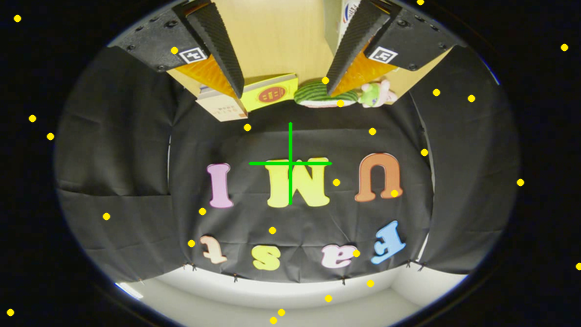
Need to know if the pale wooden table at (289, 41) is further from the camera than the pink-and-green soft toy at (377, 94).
no

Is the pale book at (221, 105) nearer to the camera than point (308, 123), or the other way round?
pale book at (221, 105)

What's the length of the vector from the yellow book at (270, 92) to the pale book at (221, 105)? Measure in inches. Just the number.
9

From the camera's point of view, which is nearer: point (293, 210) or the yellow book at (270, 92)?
yellow book at (270, 92)

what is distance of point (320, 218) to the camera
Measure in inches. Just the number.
33

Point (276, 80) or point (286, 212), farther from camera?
point (286, 212)

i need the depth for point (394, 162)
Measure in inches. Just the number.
31

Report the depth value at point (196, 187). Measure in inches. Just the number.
35

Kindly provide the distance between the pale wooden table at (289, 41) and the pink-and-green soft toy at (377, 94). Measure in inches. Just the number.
18

